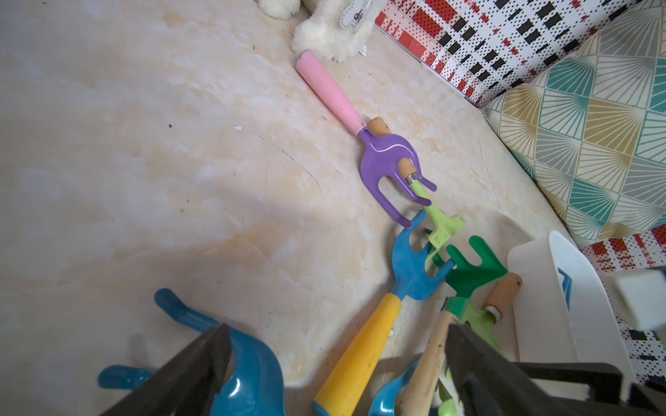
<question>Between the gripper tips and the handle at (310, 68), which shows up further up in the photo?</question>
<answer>the handle at (310, 68)</answer>
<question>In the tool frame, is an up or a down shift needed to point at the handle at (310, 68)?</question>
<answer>up</answer>
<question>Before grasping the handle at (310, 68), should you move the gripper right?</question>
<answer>no</answer>
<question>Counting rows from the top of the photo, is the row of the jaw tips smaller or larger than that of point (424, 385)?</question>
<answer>smaller</answer>
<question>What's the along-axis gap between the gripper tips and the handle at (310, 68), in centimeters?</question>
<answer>23 centimetres</answer>
